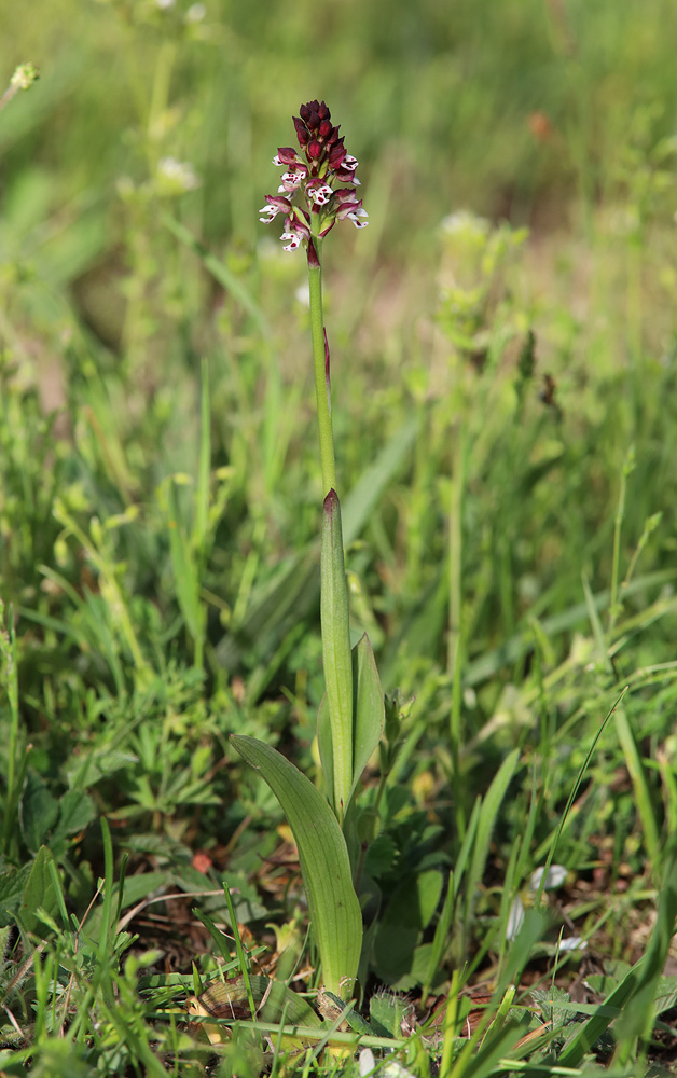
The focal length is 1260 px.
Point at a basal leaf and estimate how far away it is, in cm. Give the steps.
Position in the image: (315, 861)
Endpoints: (254, 738), (354, 976)
Apparent size = √((354 − 254)² + (976 − 738)²) = 258 px
Actual size ≈ 5.3 cm
Depth = focal length × actual size ÷ apparent size = 1260 × 5.3 ÷ 258 = 25.9 cm
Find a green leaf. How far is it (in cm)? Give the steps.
Position in the image: (336, 654)
Endpoints: (330, 493), (340, 819)
Apparent size = √((340 − 330)² + (819 − 493)²) = 326 px
Actual size ≈ 6.6 cm
Depth = focal length × actual size ÷ apparent size = 1260 × 6.6 ÷ 326 = 25.5 cm
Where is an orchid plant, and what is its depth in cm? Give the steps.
Position in the image: (347, 669)
Endpoints: (315, 100), (334, 993)
Apparent size = √((334 − 315)² + (993 − 100)²) = 893 px
Actual size ≈ 18.2 cm
Depth = focal length × actual size ÷ apparent size = 1260 × 18.2 ÷ 893 = 25.7 cm
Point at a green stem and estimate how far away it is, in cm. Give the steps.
Position in the image: (321, 372)
Endpoints: (315, 238), (328, 493)
Apparent size = √((328 − 315)² + (493 − 238)²) = 255 px
Actual size ≈ 4.9 cm
Depth = focal length × actual size ÷ apparent size = 1260 × 4.9 ÷ 255 = 24.2 cm
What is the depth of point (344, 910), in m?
0.264
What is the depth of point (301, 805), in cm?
25.5
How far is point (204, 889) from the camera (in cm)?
29.7
